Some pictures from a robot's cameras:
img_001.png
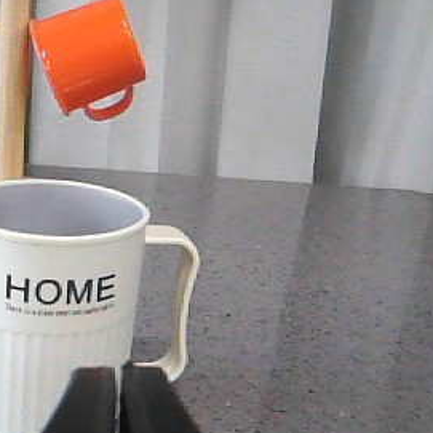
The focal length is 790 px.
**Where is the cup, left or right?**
Left.

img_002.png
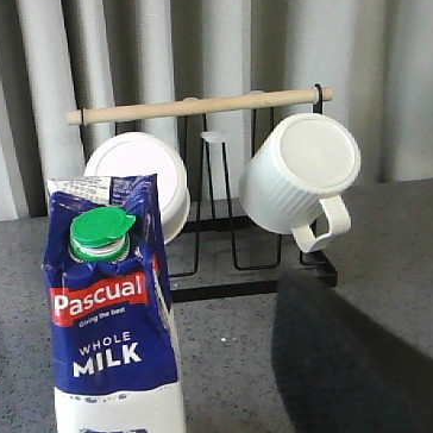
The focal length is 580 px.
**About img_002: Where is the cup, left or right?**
Right.

